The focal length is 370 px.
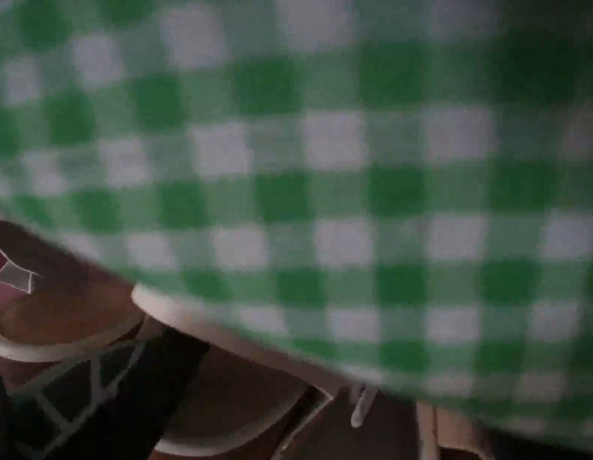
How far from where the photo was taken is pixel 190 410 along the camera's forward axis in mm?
103

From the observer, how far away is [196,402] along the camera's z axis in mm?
106

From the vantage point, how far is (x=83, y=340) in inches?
5.06

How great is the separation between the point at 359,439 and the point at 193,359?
0.109 meters

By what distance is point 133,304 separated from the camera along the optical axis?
0.164 metres

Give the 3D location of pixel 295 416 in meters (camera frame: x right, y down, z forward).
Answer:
(-0.001, 0.064, 0.120)

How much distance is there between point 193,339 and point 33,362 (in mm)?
64

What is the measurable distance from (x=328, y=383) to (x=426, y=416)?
4.4cm

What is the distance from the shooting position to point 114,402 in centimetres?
7.2

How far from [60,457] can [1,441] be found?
1.1 centimetres

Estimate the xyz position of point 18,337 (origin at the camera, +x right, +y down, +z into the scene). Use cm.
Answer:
(-10.1, 3.8, 12.2)

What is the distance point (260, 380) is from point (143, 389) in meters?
0.047

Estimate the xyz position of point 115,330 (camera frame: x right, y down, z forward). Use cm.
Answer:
(-7.2, 3.9, 14.1)

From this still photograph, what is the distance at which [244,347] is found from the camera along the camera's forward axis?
89 millimetres

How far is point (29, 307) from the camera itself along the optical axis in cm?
14.3

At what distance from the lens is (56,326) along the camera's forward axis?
0.133 m

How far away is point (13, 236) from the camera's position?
0.509 ft
